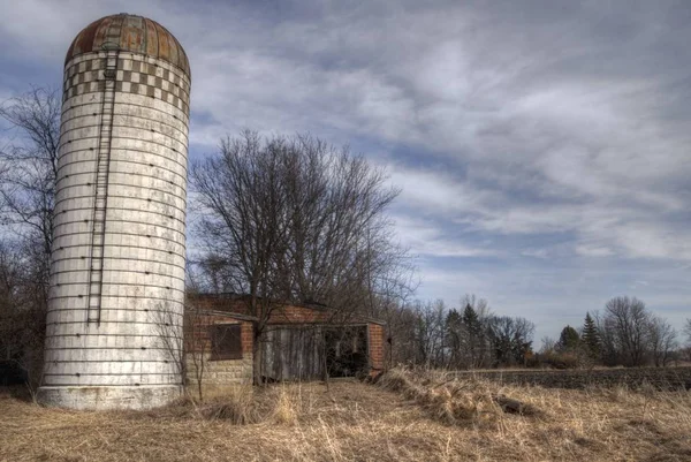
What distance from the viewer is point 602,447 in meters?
7.67

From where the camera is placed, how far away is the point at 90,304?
46.3ft

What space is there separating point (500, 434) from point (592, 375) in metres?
21.4

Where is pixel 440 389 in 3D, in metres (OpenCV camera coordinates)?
(1.81, 3.02, 11.89)

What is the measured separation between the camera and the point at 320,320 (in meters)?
21.8

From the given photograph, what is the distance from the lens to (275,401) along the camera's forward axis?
1113 centimetres

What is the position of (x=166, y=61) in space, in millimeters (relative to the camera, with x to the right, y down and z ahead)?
(-4524, -4277, 15812)

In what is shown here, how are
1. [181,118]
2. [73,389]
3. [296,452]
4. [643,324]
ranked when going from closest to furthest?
[296,452]
[73,389]
[181,118]
[643,324]

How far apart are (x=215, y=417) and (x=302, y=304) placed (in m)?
11.3

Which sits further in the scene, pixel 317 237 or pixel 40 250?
pixel 317 237

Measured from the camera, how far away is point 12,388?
1806 cm

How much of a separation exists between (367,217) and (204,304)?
11701 millimetres

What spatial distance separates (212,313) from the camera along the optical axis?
17.1m

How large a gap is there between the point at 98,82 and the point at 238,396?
28.8ft

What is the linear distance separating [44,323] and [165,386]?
719 centimetres

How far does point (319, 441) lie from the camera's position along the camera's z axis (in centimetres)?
820

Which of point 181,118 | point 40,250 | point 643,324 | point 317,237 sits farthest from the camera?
point 643,324

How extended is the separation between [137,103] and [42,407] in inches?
286

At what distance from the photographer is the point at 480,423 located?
9.21m

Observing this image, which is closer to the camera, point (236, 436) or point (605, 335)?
point (236, 436)

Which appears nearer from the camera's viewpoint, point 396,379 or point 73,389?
point 73,389

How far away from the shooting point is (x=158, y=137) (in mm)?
15250

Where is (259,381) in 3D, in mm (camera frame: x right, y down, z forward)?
(-2594, 4561, 18922)
